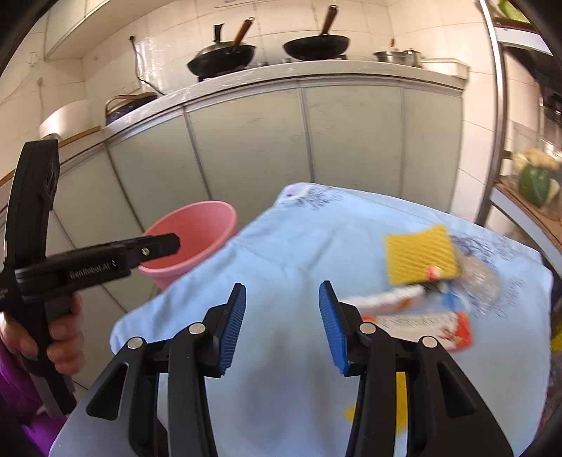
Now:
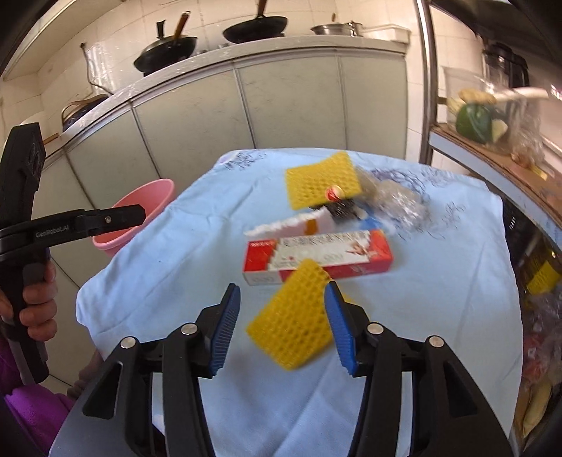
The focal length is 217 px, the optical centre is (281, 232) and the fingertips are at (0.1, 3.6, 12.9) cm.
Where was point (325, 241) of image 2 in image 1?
[421, 324]
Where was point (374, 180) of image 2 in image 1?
[460, 256]
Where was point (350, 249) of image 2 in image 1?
[440, 334]
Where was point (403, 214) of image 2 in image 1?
[480, 294]
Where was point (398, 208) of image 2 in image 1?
[478, 288]
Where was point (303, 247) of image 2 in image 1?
[401, 329]
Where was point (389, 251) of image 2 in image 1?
[470, 336]
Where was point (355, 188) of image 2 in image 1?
[451, 270]
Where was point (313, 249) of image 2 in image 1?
[410, 332]
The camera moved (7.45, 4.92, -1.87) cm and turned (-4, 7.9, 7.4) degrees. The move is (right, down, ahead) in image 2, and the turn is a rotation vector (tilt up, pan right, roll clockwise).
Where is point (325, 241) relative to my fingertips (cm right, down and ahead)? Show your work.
Same point in image 1: (421, 324)
Lens distortion: too large to triangulate
Estimated depth ~ 19.9 cm
Right of the camera = (x - centre x) * depth / focal length = (325 - 281) * 19.9 / 217 = 4.0 cm
Down from the camera = (y - centre y) * depth / focal length = (241 - 232) * 19.9 / 217 = 0.8 cm
Offset = (right, down, depth) - fingertips = (4.0, 0.8, 19.9) - (0.1, 3.6, 12.9) = (3.9, -2.8, 7.0) cm
Is that point where the fingertips would close? no
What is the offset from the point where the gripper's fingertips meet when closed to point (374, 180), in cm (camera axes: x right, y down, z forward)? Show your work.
Same point in image 1: (460, 256)
Lens distortion: too large to triangulate
Estimated depth ~ 23.1 cm
Right of the camera ~ 10.8 cm
Down from the camera ~ -6.0 cm
Offset = (right, down, depth) - fingertips = (10.8, -6.0, 23.1) - (0.1, 3.6, 12.9) = (10.7, -9.6, 10.2) cm
Is that point where the fingertips would close? no
